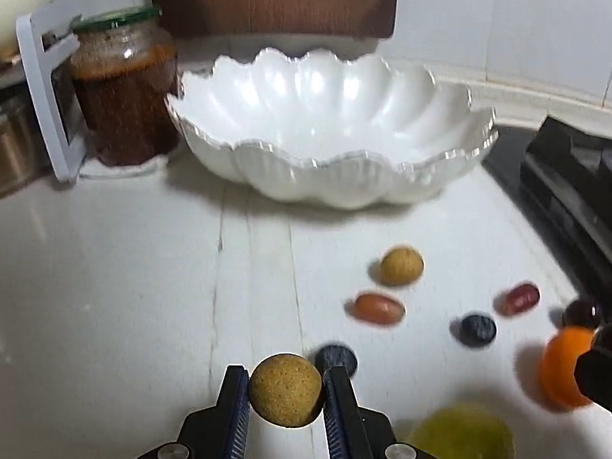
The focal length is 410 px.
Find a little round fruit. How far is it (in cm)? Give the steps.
Location: (284, 384)
Opposite edges: (285, 353), (285, 427)
Apparent size = 427 − 353 = 74 px
Physical size ≈ 2.1 cm
Depth = focal length × physical size / apparent size = 410 × 2.1 / 74 = 11.6 cm
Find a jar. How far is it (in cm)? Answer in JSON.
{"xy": [124, 66], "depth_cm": 28.5}
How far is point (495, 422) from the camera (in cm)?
13.7
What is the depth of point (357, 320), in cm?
23.0
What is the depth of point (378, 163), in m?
0.22
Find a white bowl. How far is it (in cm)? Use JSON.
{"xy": [324, 129], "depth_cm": 39.8}
